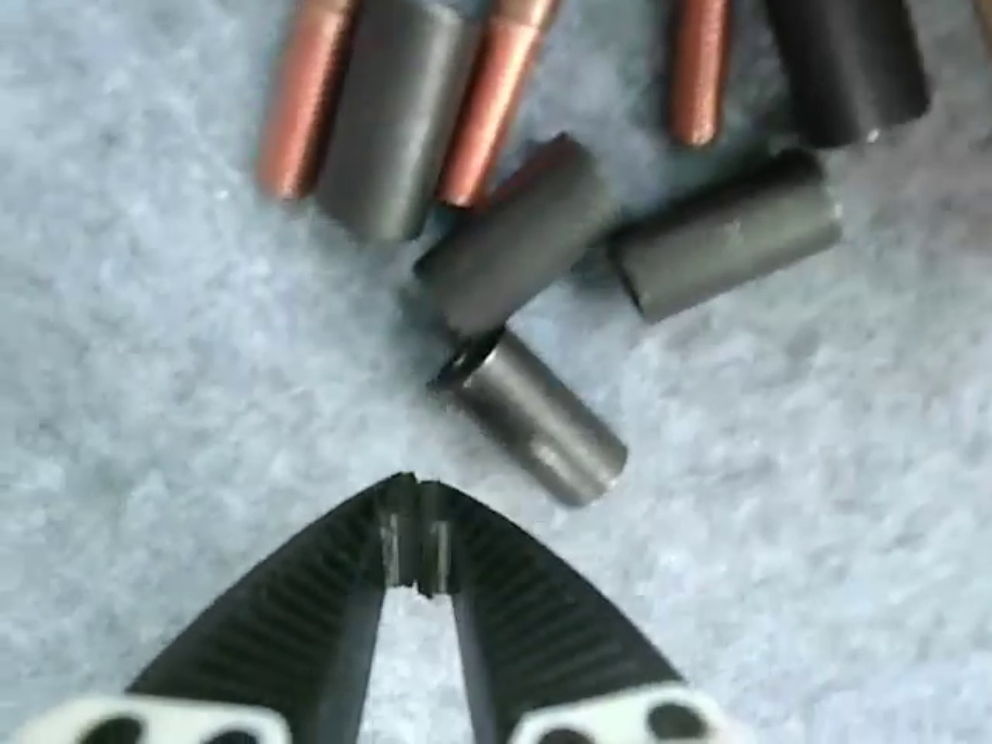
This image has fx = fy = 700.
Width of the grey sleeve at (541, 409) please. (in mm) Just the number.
15
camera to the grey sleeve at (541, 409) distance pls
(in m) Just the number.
0.120
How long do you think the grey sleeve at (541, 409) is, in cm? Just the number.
3.6
